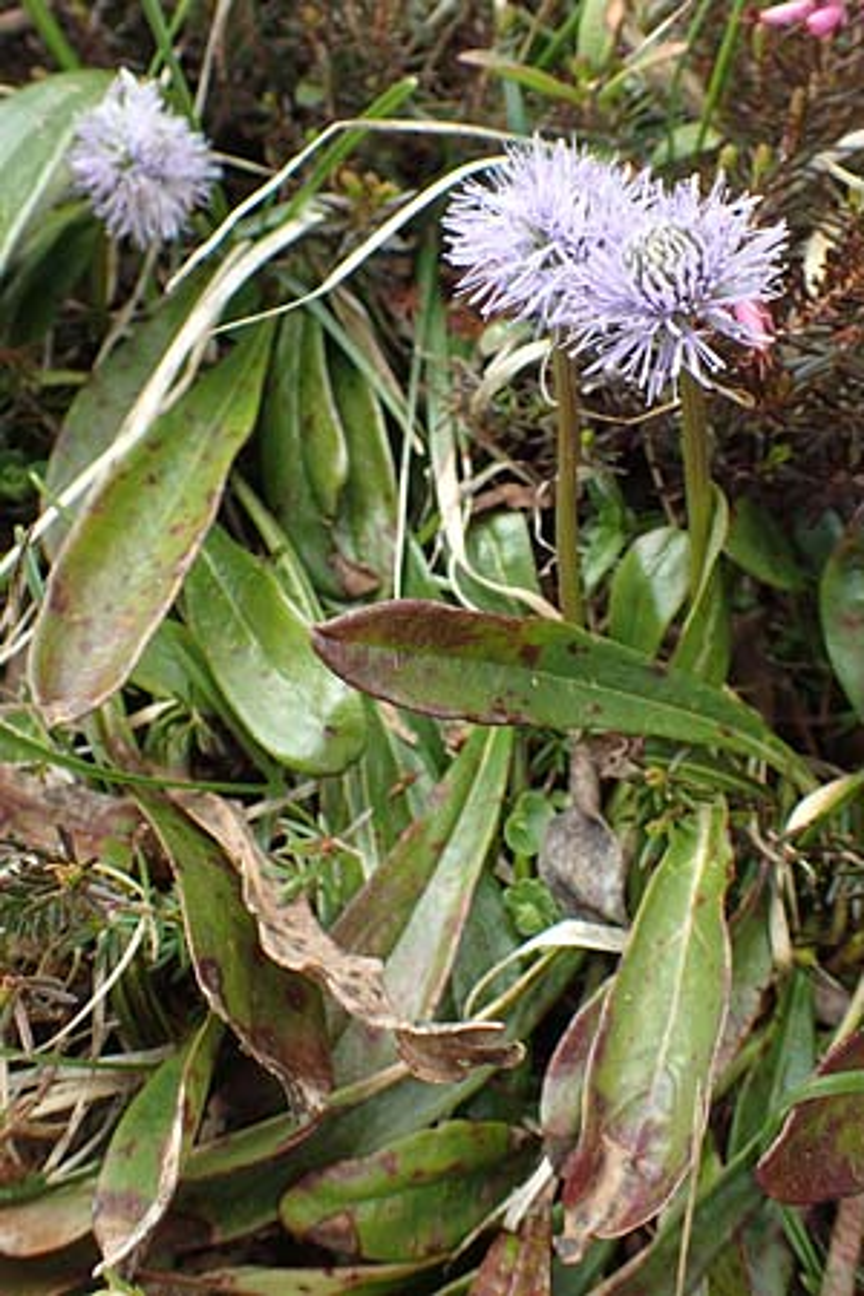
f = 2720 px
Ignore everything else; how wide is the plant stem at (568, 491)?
roughly 0.2 centimetres

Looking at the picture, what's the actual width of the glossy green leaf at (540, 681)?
roughly 0.9 centimetres

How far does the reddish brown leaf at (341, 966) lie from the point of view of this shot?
roughly 23.0 centimetres

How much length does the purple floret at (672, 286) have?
roughly 1.9 centimetres

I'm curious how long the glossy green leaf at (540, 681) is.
roughly 4.4 centimetres

